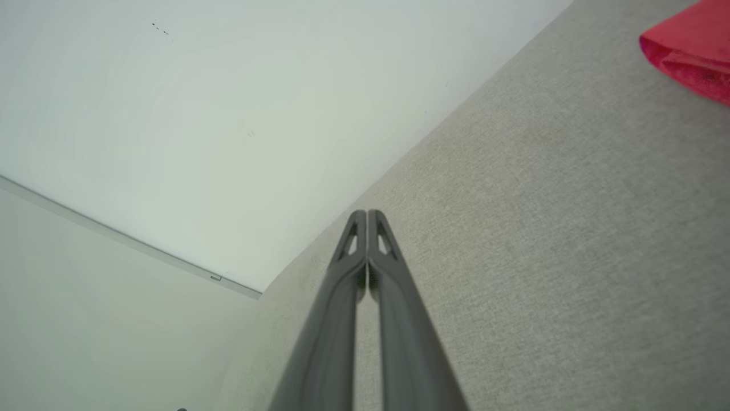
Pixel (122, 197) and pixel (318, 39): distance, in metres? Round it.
0.81 m
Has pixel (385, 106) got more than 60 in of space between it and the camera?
No
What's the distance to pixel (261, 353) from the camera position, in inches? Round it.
20 in
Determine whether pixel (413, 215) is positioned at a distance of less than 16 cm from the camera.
No
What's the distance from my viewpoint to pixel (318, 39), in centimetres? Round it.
55 cm
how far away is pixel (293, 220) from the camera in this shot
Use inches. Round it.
33 in
